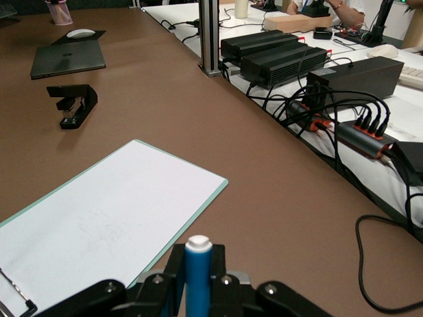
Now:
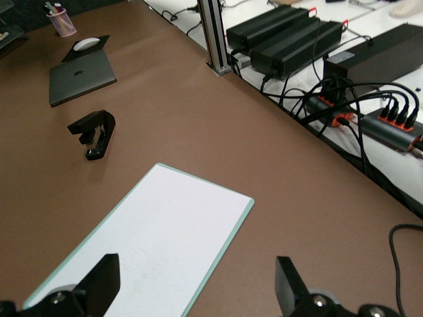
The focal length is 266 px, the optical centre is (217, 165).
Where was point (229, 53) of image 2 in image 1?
[221, 60]
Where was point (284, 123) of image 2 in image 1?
[265, 122]
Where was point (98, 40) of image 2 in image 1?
[93, 32]
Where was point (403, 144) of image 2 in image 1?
[373, 151]
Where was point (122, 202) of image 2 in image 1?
[91, 168]
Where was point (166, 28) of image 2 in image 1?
[163, 33]
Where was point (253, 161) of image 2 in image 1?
[231, 149]
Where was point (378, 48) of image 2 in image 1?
[357, 70]
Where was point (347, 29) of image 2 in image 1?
[331, 59]
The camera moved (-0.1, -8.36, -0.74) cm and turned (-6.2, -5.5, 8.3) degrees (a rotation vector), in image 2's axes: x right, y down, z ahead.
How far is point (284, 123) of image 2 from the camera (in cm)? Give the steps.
In image 1: (265, 122)
Lens distortion: small
Corrected for the turn = (265, 122) rotated by (6.2, 5.5, -8.3) degrees = (284, 82)
Parallax in y = 82 − 123 = -41 px
Pixels from centre = 82 − 165 = -83 px
Depth = (focal length × move down − pixels from centre × move ahead) / parallax = (266 × (-8.36) − (-83) × (-0.74)) / (-41) = (-2223.76 − 61.42) / (-41) = -2285.18 / (-41) = 55.7 cm
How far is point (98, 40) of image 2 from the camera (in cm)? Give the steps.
In image 1: (93, 32)
Lens distortion: small
Corrected for the turn = (93, 32) rotated by (6.2, 5.5, -8.3) degrees = (97, 19)
Parallax in y = 19 − 40 = -21 px
Pixels from centre = 19 − 165 = -146 px
Depth = (focal length × move down − pixels from centre × move ahead) / parallax = (266 × (-8.36) − (-146) × (-0.74)) / (-21) = (-2223.76 − 108.04) / (-21) = -2331.8 / (-21) = 111.0 cm
